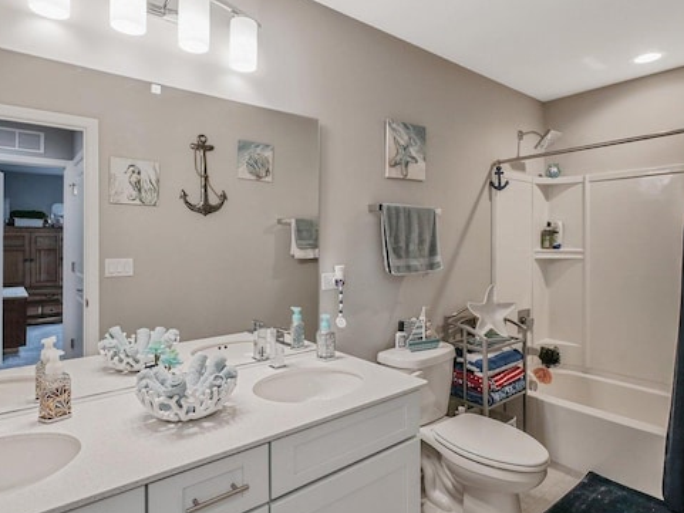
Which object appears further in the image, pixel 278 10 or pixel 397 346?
pixel 397 346

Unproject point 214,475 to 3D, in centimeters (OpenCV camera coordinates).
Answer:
(-29, 49, 93)

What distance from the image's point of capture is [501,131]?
2966mm

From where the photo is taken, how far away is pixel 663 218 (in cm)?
277

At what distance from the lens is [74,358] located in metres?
1.32

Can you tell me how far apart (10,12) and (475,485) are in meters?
2.36

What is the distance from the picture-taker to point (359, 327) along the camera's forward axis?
213 cm

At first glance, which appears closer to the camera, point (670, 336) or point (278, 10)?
point (278, 10)

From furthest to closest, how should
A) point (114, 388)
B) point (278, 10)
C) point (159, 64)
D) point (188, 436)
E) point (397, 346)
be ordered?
point (397, 346), point (278, 10), point (159, 64), point (114, 388), point (188, 436)

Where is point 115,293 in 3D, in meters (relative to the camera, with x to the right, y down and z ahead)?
(-0.76, 0.12, 1.39)

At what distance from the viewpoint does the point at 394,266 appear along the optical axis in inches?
85.3

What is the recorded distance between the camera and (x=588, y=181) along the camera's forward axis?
10.2 ft

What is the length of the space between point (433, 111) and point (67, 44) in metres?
1.84

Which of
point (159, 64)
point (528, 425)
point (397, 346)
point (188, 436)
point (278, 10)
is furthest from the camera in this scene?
point (528, 425)

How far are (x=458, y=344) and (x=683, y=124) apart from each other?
2.03 metres

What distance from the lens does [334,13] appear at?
2.01m

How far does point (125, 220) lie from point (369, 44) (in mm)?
1503

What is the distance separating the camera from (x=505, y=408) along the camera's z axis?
8.72 feet

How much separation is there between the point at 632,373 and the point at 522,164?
162cm

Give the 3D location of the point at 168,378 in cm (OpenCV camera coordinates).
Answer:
(-45, 32, 107)

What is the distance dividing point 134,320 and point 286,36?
134 cm

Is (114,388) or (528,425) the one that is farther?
(528,425)

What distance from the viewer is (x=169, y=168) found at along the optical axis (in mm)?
1476
